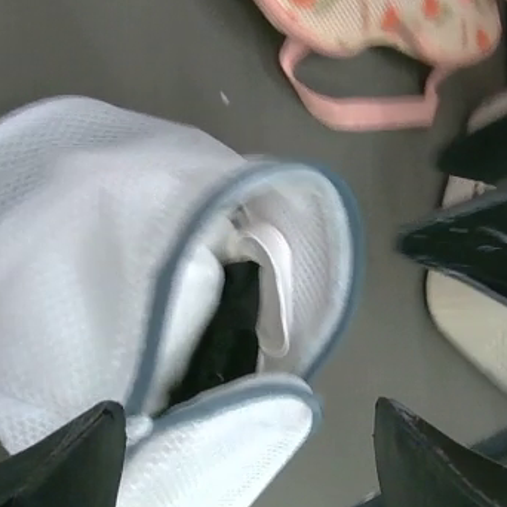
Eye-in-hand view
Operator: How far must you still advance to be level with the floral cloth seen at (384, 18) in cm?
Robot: ~34.3 centimeters
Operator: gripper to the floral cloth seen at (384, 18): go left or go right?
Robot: right
